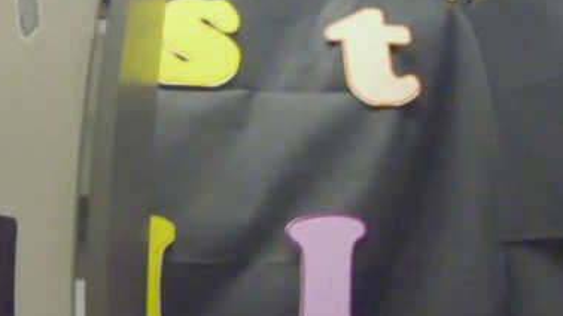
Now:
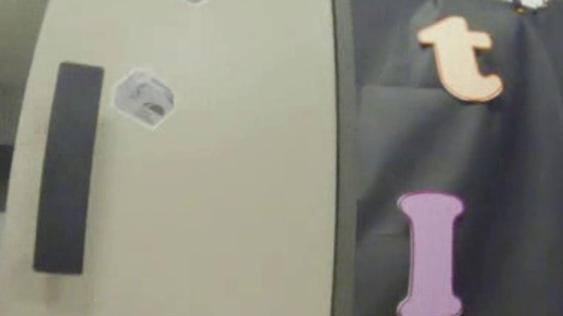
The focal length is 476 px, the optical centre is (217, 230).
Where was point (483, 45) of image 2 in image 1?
[400, 41]
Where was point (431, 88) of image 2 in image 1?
[335, 93]
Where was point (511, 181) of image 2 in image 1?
[426, 195]
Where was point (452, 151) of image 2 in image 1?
[356, 163]
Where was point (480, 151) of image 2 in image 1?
[390, 162]
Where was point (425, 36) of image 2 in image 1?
[333, 32]
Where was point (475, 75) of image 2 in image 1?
[389, 76]
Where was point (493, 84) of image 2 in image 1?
[410, 85]
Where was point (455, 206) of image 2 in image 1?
[355, 229]
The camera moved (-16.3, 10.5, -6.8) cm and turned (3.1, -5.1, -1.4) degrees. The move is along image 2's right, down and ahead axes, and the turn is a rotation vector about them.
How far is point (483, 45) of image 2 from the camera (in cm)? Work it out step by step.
Match in image 1: (400, 41)
Lens distortion: too large to triangulate
Estimated depth: about 94.9 cm
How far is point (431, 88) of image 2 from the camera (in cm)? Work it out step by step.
Match in image 1: (335, 93)
Lens distortion: too large to triangulate
Estimated depth: about 94.1 cm
